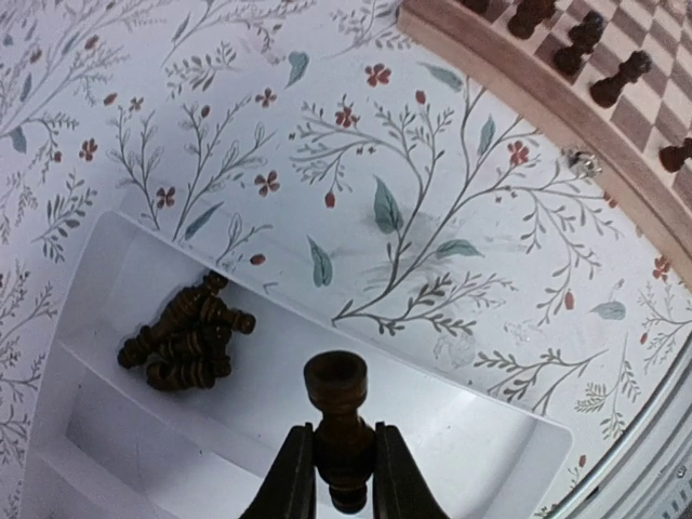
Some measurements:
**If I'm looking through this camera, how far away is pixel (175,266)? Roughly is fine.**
Its depth is about 7 in.

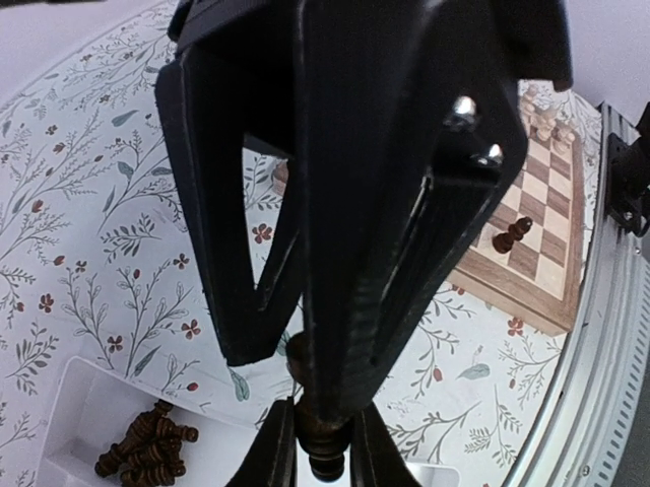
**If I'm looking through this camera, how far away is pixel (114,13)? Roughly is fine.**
Its depth is about 16 in.

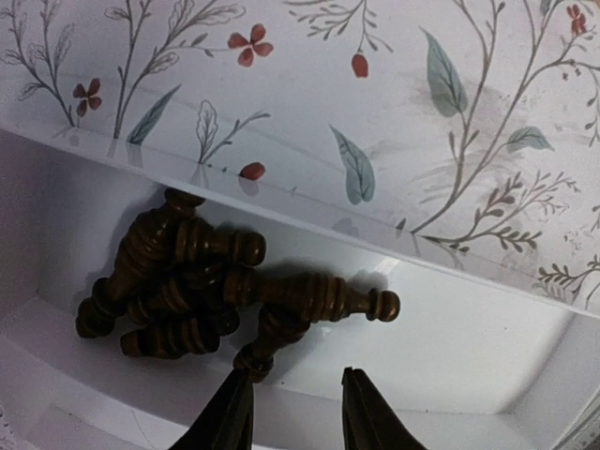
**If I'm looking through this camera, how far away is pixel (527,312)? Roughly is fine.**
Its depth is about 5 in.

